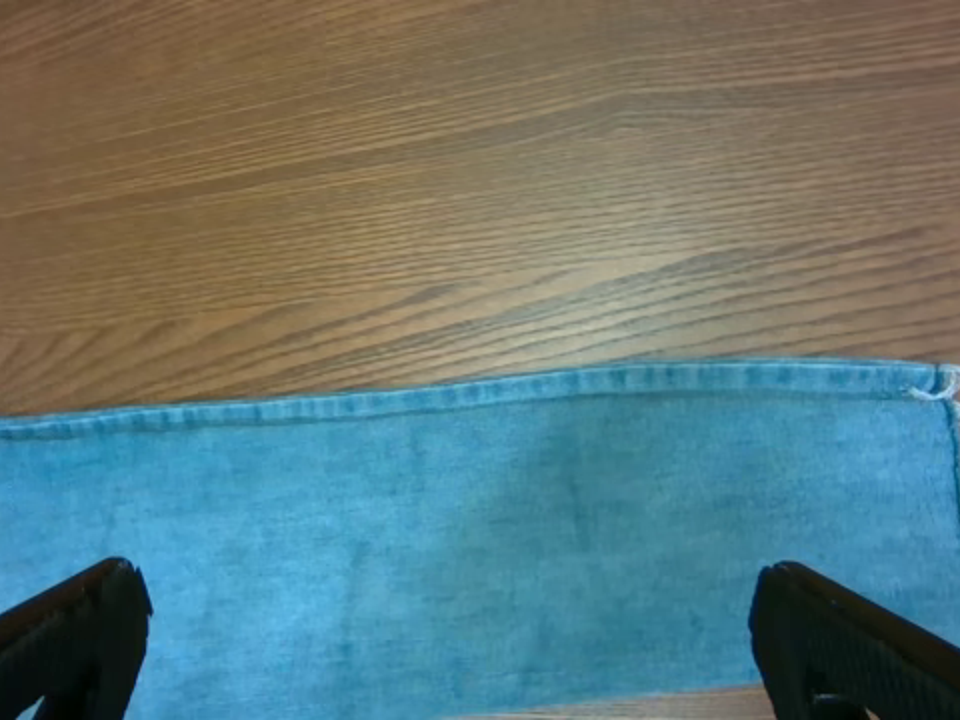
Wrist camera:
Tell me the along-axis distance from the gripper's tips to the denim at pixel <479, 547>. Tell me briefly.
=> Around 225mm forward.
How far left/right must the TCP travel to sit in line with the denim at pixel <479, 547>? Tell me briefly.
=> 16mm to the right or so.
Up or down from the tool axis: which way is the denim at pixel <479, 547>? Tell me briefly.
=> Shift down.
